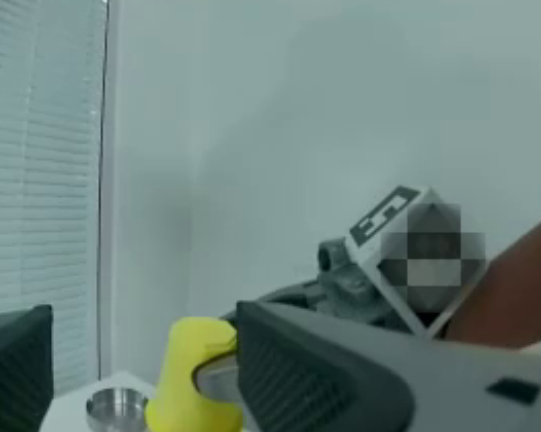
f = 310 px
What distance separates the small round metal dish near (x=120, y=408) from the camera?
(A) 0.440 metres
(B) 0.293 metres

A

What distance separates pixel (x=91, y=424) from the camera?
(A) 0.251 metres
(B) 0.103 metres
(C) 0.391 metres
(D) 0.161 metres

C

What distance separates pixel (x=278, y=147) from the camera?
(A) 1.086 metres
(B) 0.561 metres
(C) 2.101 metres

B

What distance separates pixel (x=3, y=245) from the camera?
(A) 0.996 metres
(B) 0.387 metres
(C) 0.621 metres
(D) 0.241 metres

B

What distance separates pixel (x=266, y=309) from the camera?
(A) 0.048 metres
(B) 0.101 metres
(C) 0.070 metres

B

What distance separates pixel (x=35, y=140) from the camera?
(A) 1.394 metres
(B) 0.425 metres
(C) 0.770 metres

B

